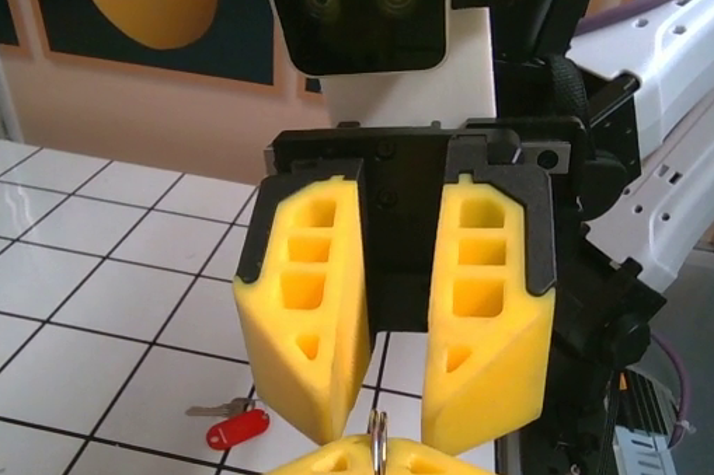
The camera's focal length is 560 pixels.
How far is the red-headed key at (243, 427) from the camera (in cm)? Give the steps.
True span ≈ 4.7 cm
Opposite edges: (208, 441), (268, 418)
Span in the image = sqrt((268 - 208)^2 + (441 - 418)^2) = 64 px
Distance from the camera = focal length * true span / span in the image = 560 * 4.7 / 64 = 41.1 cm
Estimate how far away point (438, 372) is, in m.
0.11
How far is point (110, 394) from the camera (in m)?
0.43
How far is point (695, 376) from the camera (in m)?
0.52
